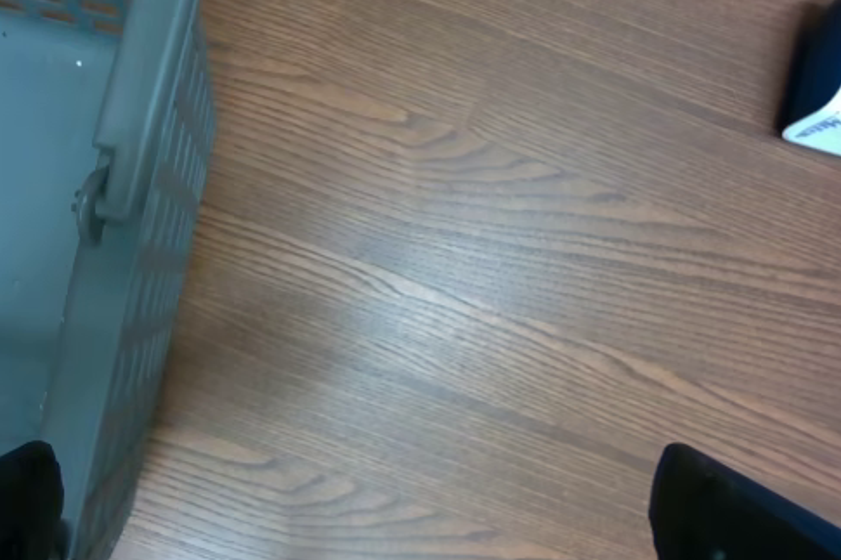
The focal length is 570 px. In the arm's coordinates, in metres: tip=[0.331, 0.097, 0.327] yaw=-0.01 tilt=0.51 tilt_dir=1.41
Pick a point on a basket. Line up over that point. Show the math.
Basket: pixel (4, 111)
Going straight down, the gripper lands at: (309, 339)
Error right in the picture ~ -0.223 m
Error up in the picture ~ 0.164 m
Picture right, in the arm's axes = (cos(yaw), sin(yaw)) = (cos(-0.01), sin(-0.01)) = (1.000, -0.010)
Picture up, in the arm's axes = (-sin(yaw), cos(yaw)) = (0.010, 1.000)
Move = error right * picture right + error up * picture up = -0.223 * (1.000, -0.010) + 0.164 * (0.010, 1.000) = (-0.221, 0.166) m
Goal = tip + move = (0.331, 0.097) + (-0.221, 0.166) = (0.110, 0.263) m
Distance to move = sqrt((-0.221)**2 + 0.166**2) = 0.276 m
Lined up already (within 0.02 m)? 0.276 >= 0.02, so no
